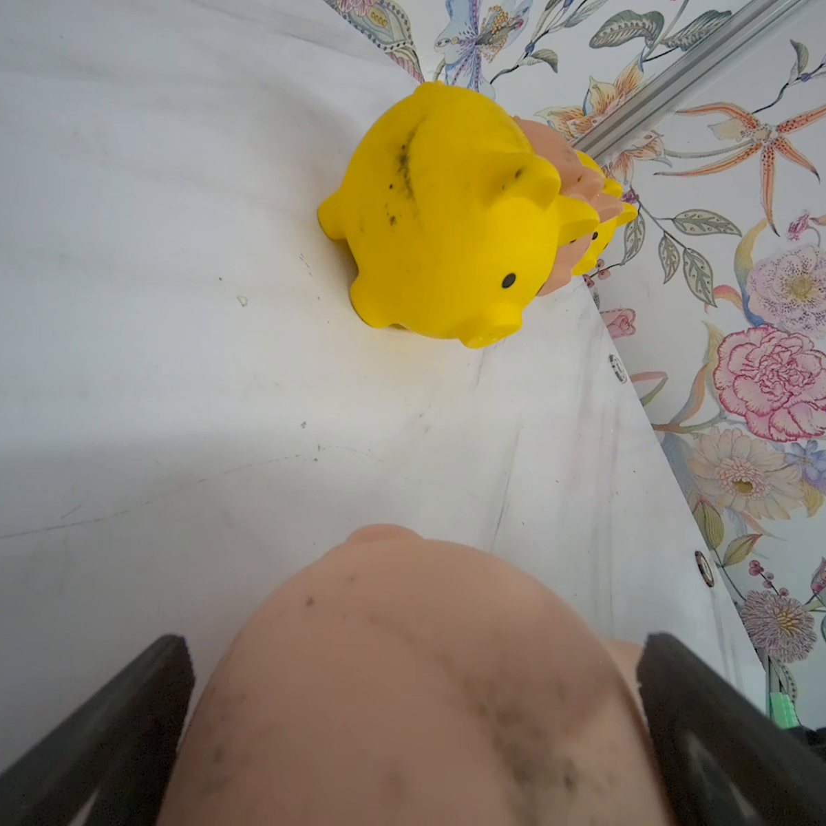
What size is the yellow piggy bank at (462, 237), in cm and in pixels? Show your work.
Actual size ≈ 10.4 cm
Edge pixels: (353, 155), (536, 292)
Size in pixels = √((536 − 353)² + (292 − 155)²) = 229 px
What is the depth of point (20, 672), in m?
0.098
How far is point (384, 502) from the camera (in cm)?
19.8
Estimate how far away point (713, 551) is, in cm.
67.4
